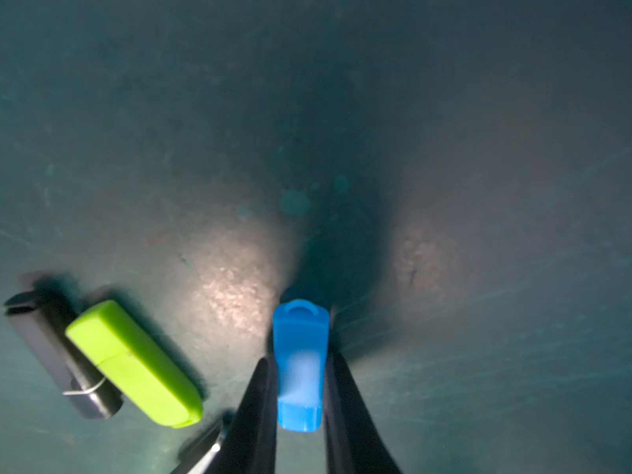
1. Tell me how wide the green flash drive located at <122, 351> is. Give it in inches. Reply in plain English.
The green flash drive located at <122, 351> is roughly 0.9 in across.
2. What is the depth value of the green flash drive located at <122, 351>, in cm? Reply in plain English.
Measured from the camera, the green flash drive located at <122, 351> is 9.4 cm away.
